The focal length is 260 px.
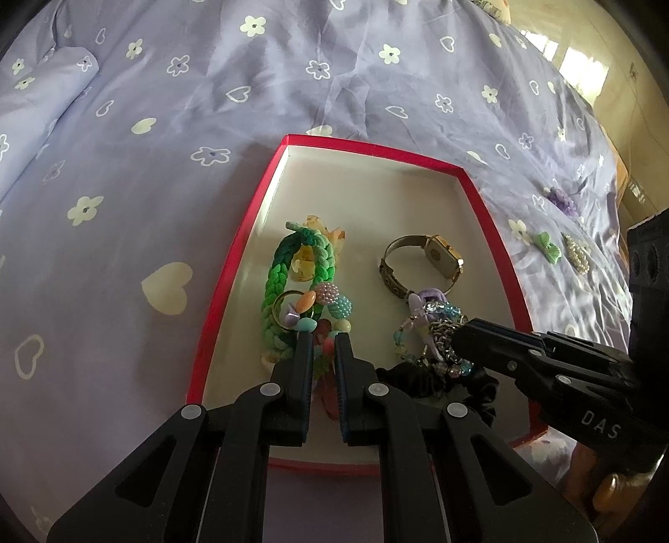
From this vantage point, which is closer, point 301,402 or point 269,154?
point 301,402

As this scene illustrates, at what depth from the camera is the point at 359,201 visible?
0.234 meters

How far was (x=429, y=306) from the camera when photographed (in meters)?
0.148

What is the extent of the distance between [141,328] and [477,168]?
427 mm

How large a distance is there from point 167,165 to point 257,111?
15.1 cm

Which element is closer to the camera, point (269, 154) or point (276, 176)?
point (276, 176)

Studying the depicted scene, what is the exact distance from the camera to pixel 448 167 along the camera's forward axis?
262 millimetres

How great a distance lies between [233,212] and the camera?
0.196 metres

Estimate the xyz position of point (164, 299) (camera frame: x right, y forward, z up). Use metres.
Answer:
(-0.102, 0.143, -0.016)

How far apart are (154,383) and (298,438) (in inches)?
3.93

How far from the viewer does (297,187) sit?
0.235 metres

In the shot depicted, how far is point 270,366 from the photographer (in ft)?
0.445

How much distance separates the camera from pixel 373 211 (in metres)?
0.228

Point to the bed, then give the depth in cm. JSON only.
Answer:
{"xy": [167, 125], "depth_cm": 25.0}

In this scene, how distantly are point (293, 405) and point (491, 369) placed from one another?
4.02 inches

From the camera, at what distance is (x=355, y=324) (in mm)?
161

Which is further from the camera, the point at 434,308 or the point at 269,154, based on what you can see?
the point at 269,154

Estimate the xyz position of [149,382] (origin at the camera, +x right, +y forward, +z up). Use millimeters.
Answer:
(-97, 113, -61)
